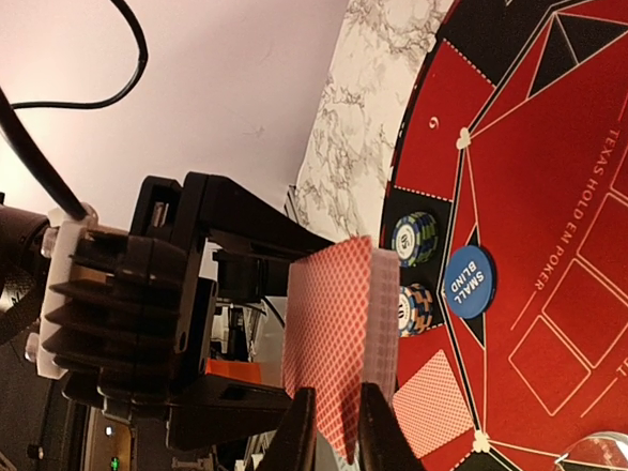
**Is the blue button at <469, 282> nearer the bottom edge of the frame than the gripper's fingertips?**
No.

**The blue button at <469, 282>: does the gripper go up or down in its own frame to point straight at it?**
Move down.

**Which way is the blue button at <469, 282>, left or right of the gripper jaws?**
Right, that's it.

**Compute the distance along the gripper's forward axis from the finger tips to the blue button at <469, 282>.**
Looks like 4.9 in.

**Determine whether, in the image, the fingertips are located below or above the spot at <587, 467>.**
In the image, the fingertips are above the spot at <587, 467>.

